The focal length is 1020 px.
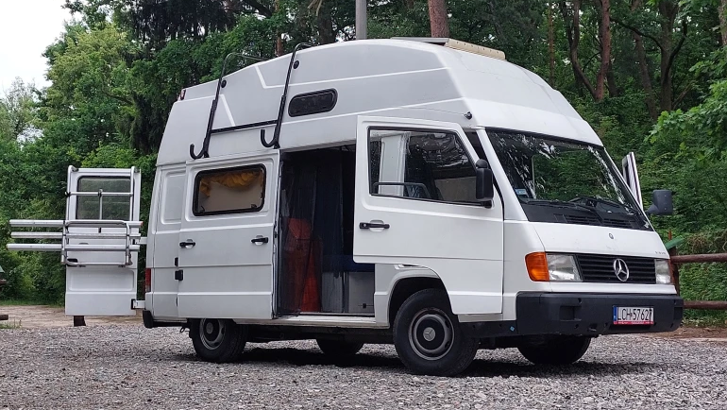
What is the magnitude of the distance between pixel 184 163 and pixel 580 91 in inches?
1101

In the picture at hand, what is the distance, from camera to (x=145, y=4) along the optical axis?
103 feet

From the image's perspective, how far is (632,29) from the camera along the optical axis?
114ft

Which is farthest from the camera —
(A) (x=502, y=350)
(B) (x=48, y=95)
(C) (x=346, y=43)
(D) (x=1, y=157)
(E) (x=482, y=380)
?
(B) (x=48, y=95)

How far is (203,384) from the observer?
857 cm

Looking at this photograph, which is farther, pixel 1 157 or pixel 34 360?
pixel 1 157

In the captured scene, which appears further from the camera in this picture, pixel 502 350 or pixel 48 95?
pixel 48 95

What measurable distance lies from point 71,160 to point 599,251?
32198 mm

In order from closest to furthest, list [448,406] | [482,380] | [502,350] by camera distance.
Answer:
[448,406]
[482,380]
[502,350]

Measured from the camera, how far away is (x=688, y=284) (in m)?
17.5

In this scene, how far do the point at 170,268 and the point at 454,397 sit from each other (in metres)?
5.22

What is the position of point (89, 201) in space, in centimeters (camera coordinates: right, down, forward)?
(-424, -5, 1587)

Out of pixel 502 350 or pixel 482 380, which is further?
pixel 502 350

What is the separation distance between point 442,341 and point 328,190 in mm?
2481

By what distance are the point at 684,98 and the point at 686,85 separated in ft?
2.14

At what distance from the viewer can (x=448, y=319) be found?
8910mm

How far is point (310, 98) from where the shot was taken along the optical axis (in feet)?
34.3

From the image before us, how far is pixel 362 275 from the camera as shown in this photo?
33.9 feet

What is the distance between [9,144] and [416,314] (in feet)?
110

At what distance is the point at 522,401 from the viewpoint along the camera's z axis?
7.15m

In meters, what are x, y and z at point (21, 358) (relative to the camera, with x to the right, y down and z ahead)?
(-4.07, 1.82, 12.20)

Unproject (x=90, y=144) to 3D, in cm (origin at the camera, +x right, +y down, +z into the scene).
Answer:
(-1068, -238, 4013)

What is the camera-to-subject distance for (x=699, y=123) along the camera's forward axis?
54.8 ft
